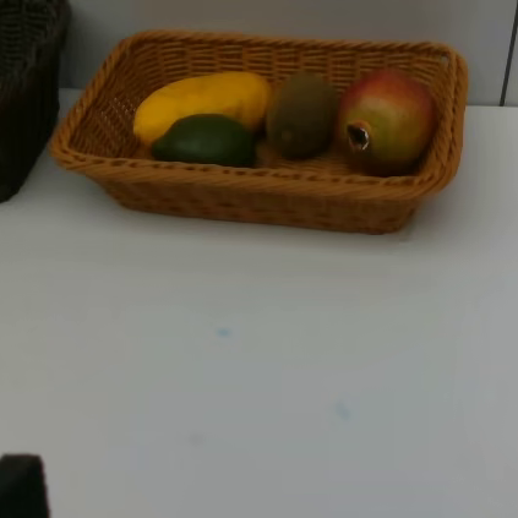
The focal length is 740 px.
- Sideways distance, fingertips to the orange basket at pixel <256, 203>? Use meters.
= left: 0.020
